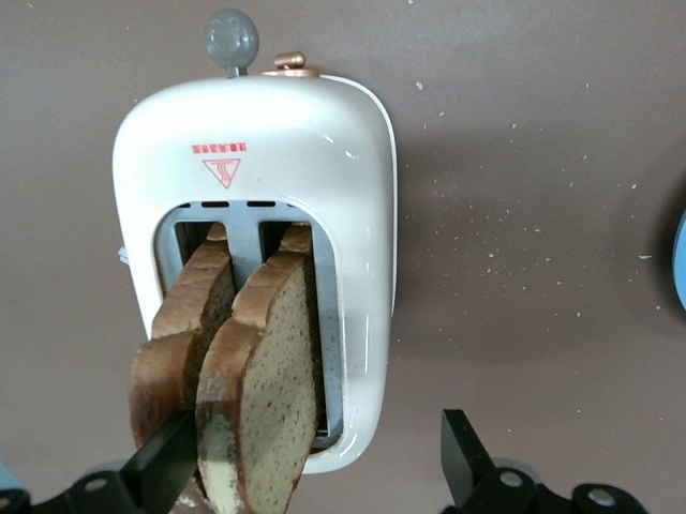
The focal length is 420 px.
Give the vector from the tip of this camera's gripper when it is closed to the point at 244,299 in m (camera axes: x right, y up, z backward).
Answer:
(-0.031, 0.047, -0.007)

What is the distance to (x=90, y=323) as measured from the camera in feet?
1.389

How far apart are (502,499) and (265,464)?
0.103 meters

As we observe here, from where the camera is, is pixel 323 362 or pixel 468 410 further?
pixel 468 410

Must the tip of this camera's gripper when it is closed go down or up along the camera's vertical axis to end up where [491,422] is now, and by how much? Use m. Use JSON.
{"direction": "down", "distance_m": 0.098}

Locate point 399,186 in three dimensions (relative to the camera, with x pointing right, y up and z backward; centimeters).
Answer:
(4.2, 6.0, -33.3)

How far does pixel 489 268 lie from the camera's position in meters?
0.350

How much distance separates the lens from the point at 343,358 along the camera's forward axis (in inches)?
8.19

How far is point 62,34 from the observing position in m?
0.318

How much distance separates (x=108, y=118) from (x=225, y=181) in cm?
22.9

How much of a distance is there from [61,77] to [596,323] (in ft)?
1.607

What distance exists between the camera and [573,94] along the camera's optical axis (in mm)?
293

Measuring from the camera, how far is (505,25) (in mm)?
282

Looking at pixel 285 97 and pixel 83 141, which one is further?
pixel 83 141

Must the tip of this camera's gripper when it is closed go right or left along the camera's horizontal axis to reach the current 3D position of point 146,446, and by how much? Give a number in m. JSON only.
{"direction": "left", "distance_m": 0.049}

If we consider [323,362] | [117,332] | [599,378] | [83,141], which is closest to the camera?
[323,362]

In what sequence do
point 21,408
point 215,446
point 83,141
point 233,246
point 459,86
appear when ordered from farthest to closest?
point 21,408
point 83,141
point 459,86
point 233,246
point 215,446

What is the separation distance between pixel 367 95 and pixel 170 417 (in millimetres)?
235

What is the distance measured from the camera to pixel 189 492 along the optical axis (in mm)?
159

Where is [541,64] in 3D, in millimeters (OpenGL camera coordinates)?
(137, 138, -288)

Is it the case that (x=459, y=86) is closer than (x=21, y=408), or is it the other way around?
(x=459, y=86)

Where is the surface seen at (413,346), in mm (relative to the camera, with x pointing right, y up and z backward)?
(62, -79, -389)

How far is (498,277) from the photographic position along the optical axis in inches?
13.87

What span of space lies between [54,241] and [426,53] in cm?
37.0

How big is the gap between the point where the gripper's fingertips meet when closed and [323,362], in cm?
5.3

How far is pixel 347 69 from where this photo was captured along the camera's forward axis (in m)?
0.304

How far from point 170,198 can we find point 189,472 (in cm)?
11.3
